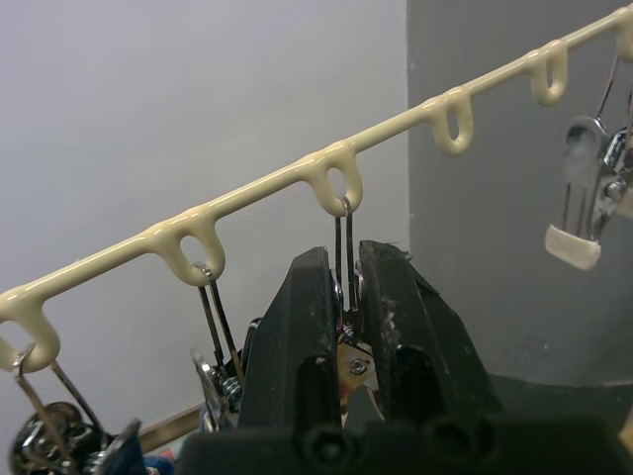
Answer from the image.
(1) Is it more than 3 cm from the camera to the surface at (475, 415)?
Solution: yes
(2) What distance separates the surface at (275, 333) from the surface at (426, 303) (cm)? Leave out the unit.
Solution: 2.9
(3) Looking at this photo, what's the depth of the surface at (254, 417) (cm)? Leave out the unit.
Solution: 6.3
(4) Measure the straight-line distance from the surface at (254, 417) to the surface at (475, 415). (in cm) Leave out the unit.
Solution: 3.4
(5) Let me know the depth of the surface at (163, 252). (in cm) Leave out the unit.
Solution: 9.8
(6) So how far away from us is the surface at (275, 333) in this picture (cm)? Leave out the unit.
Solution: 7.1
